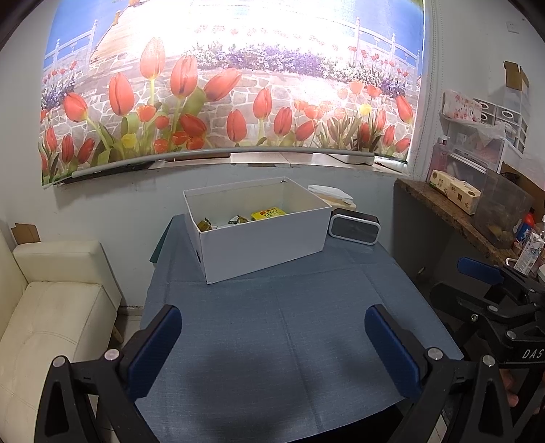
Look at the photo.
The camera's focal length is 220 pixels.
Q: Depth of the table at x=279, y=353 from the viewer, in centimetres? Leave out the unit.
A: 29
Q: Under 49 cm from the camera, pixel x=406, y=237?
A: no
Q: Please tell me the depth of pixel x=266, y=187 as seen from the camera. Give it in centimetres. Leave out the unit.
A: 61
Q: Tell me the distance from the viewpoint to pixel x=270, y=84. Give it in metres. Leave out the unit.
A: 0.58
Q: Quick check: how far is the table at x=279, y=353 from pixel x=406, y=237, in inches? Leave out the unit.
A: 39
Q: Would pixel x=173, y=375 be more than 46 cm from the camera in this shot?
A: no
